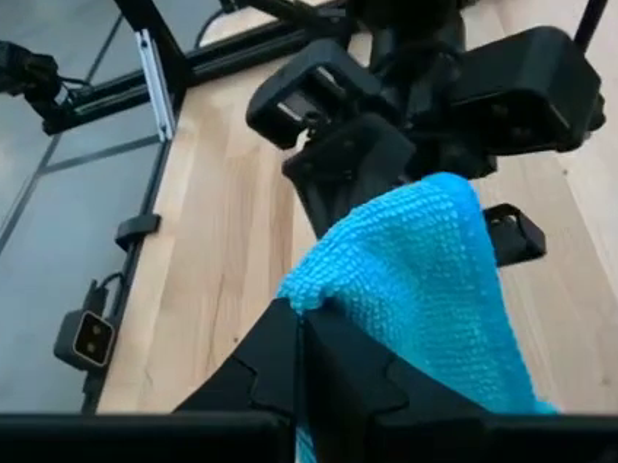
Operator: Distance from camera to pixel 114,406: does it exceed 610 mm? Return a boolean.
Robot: False
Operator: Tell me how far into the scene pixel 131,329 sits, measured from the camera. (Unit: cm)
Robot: 46
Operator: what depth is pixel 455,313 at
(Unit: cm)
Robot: 12
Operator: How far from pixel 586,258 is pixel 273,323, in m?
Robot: 0.34
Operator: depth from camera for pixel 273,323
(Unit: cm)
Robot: 9
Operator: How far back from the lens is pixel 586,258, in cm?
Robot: 36
